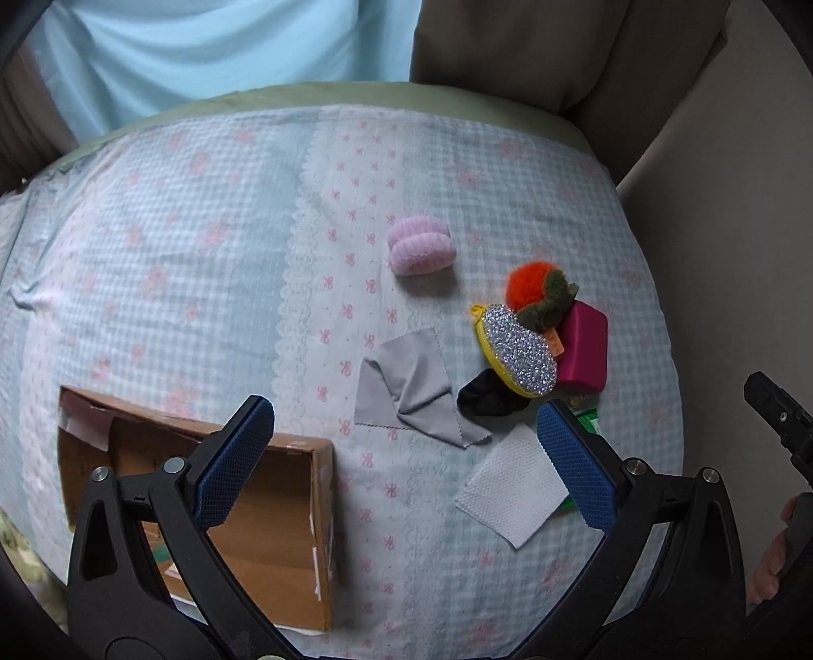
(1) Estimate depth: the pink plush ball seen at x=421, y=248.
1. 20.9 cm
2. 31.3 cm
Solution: 2
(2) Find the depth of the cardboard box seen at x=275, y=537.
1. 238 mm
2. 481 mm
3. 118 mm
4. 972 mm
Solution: 1
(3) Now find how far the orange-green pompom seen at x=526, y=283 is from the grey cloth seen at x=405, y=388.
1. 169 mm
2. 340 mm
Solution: 1
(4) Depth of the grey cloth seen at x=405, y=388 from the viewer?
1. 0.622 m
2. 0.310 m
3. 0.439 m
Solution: 2
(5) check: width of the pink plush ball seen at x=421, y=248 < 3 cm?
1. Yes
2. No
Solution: 2
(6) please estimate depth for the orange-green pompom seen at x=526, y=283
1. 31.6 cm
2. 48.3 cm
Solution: 1
